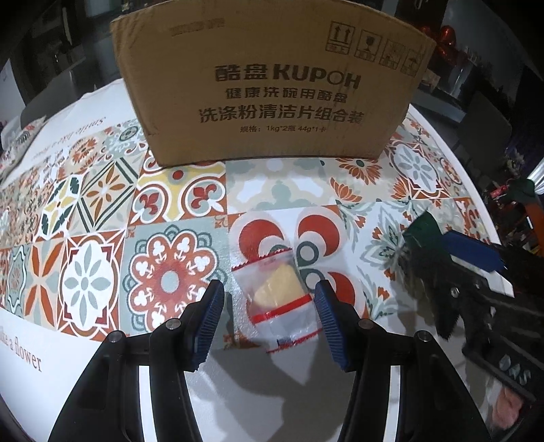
closer to camera: the surface at column 146, row 216 or the surface at column 102, row 308? surface at column 102, row 308
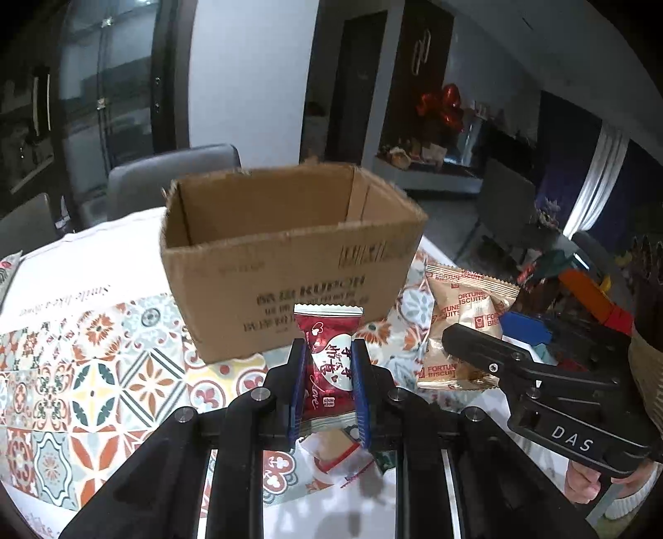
closer to camera: the surface at column 259, row 312 or the surface at column 269, row 174? surface at column 259, row 312
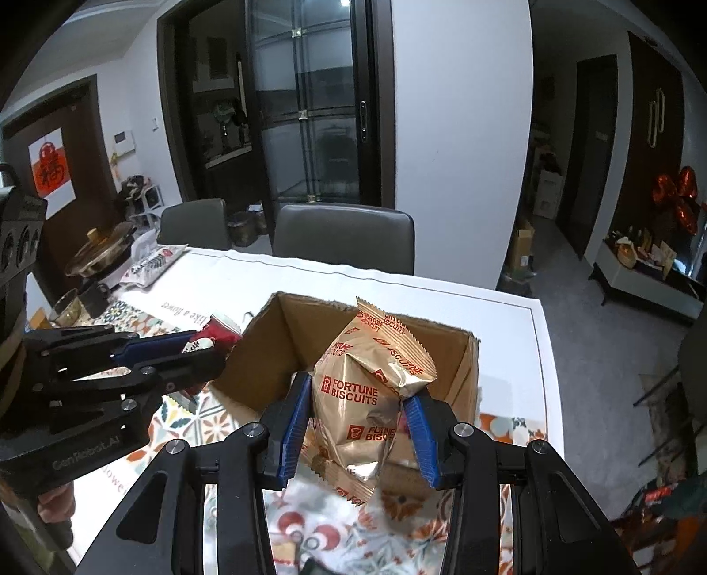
closer to camera: the surface at column 303, row 104 or the surface at column 542, row 108? surface at column 303, row 104
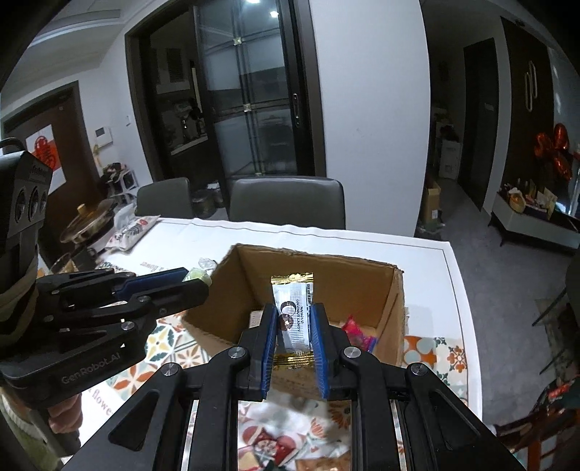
closer to camera: the surface at column 265, row 249 or the surface at column 443, row 257? surface at column 265, row 249
